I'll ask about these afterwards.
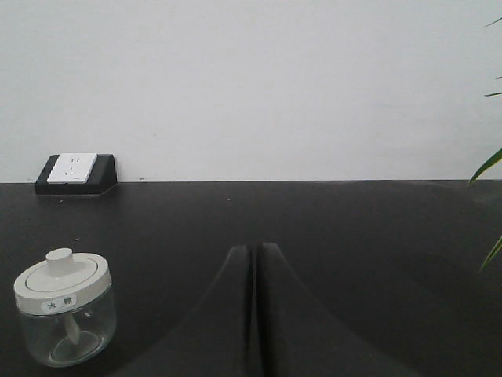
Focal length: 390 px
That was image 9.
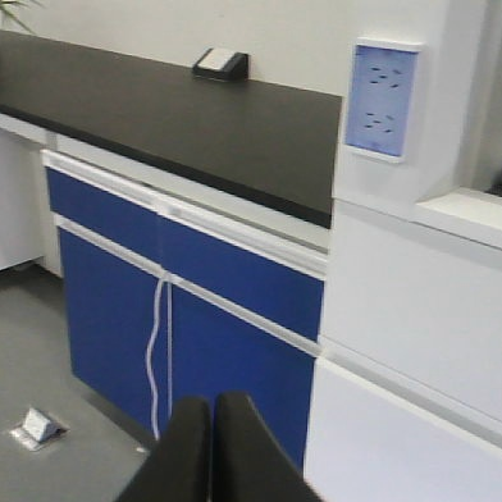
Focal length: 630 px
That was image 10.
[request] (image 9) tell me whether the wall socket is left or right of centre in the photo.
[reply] left
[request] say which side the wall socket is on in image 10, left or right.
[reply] right
